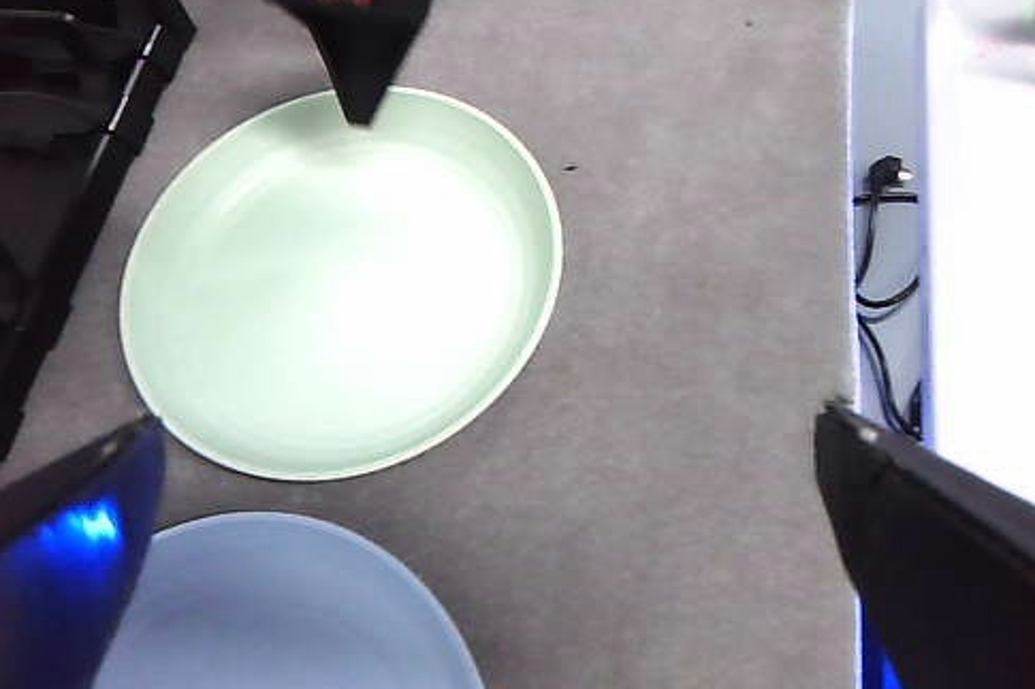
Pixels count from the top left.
Q1. If I pad the canvas so the pale green plate at pixel x=340, y=289 ends up centred, which side needs the extra padding, left or right?
A. right
B. left
A1. B

Q2. If arms enter from the left and right edges of the photo and the nearer arm always does the grasp, should the right arm take the black plate rack at pixel x=28, y=73?
A. yes
B. no
A2. B

